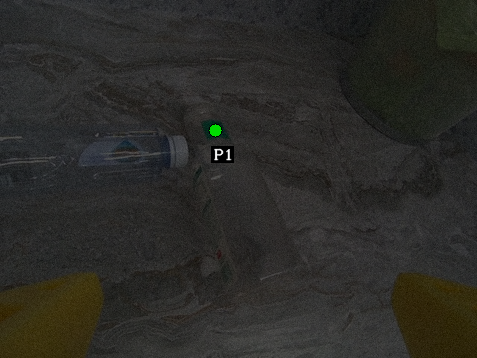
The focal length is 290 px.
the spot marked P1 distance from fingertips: 9 inches
